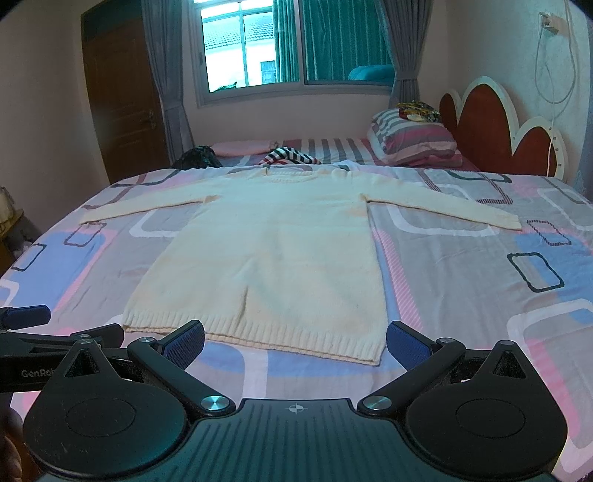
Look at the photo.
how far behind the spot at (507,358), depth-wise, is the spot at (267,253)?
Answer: 0.39 meters
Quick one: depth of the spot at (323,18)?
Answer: 1.66 meters
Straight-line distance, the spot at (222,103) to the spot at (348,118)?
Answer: 1.04 meters
